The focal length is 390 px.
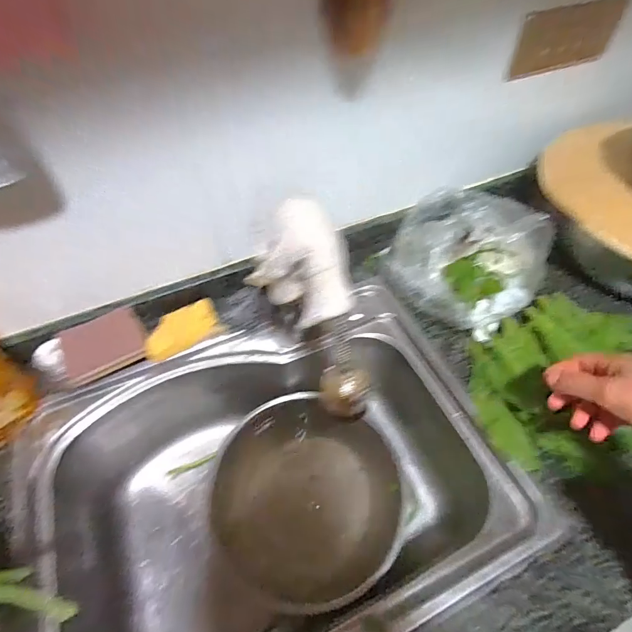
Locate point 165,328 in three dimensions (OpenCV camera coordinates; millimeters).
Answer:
(-222, 18, 574)

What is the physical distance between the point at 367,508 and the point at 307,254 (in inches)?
18.51

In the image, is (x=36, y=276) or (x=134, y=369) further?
(x=36, y=276)

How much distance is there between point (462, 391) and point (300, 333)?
251 mm

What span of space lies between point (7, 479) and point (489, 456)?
59.7cm

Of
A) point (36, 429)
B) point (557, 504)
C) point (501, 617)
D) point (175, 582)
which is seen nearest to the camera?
point (501, 617)

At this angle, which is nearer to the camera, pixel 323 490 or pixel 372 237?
pixel 323 490

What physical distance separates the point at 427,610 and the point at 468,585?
0.052 meters

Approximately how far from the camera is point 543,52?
1.829 feet

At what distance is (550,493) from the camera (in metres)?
0.454

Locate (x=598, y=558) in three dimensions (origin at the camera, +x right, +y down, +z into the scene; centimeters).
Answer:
(30.1, 25.8, 41.3)

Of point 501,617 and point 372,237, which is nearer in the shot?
point 501,617

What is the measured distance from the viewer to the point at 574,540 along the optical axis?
42.8 centimetres

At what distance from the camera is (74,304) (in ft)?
2.457

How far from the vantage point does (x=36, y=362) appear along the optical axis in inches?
20.91

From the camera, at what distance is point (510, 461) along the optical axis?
0.479 m

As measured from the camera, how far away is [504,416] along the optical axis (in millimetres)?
495

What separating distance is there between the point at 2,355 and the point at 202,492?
0.359 meters

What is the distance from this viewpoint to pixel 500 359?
518 mm

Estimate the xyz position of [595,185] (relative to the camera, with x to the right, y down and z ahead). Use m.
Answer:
(0.431, -0.200, 0.598)

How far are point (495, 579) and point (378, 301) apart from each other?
1.271ft

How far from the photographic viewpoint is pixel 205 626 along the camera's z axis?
0.521 meters

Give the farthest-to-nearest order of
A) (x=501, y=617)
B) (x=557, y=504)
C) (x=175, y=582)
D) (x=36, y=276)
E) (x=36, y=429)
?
(x=36, y=276)
(x=175, y=582)
(x=36, y=429)
(x=557, y=504)
(x=501, y=617)
